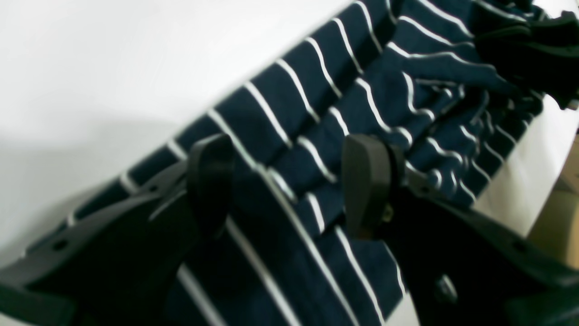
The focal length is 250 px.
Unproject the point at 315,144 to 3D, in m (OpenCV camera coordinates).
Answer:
(0.013, -0.013, 0.156)

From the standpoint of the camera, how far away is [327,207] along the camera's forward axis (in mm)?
158

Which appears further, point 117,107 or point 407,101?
point 407,101

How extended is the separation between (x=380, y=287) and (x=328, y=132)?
4.75 inches

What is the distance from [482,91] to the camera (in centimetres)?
20.9

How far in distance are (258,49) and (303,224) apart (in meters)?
0.11

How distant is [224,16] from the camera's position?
13.9 cm

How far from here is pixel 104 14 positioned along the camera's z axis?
0.12 metres

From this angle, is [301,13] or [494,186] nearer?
[301,13]

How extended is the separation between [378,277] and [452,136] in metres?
0.13

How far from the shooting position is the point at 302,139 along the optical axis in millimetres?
154

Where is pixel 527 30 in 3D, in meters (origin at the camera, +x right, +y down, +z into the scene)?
(0.190, -0.110, 0.196)

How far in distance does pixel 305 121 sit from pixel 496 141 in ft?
0.63

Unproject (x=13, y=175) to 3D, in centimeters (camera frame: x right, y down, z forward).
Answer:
(-12.5, 0.4, 10.6)

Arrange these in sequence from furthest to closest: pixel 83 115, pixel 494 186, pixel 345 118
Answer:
1. pixel 494 186
2. pixel 345 118
3. pixel 83 115

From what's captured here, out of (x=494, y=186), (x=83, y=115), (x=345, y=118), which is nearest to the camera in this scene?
(x=83, y=115)

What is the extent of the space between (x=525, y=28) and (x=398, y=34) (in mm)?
116

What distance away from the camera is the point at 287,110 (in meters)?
0.15

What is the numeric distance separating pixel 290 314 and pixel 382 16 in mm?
216

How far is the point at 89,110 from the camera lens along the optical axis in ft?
0.38

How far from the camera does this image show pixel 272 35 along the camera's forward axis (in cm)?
15.0

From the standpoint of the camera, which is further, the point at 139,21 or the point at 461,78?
the point at 461,78

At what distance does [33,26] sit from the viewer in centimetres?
10.8
